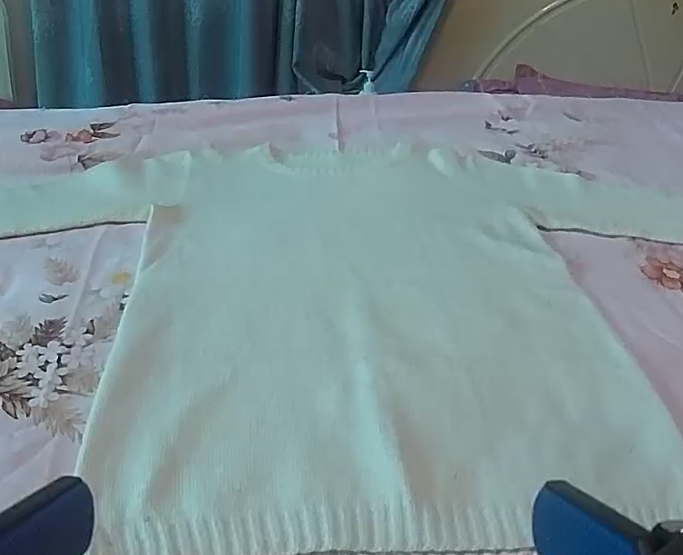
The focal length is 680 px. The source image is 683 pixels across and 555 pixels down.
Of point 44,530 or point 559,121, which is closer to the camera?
point 44,530

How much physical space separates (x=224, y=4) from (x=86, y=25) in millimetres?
411

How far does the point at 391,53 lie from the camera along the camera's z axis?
1986mm

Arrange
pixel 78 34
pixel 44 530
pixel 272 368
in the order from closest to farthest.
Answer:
pixel 44 530, pixel 272 368, pixel 78 34

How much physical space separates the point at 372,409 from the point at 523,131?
2.024ft

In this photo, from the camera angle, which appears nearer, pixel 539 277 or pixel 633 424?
pixel 633 424

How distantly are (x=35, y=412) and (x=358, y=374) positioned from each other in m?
0.211

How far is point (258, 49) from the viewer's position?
191.1 cm

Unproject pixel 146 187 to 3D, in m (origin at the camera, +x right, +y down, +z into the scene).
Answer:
(-0.204, -0.097, 0.688)

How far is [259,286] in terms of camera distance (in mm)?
528

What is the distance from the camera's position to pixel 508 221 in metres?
0.647

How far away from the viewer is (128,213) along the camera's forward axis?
2.078ft

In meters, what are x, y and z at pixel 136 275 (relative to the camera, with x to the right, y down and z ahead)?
(-0.169, -0.003, 0.541)

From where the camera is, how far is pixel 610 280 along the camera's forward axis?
567 mm

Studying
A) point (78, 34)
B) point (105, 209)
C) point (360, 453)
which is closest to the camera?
point (360, 453)

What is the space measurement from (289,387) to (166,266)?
18.8 centimetres

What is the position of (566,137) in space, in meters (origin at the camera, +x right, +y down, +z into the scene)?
(0.315, -0.199, 0.898)

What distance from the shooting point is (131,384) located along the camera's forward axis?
1.363 feet

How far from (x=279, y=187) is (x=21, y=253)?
0.888ft

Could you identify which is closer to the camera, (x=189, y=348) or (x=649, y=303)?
(x=189, y=348)

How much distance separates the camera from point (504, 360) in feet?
1.496

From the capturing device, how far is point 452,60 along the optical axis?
204.4 cm

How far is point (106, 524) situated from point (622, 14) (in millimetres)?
2263
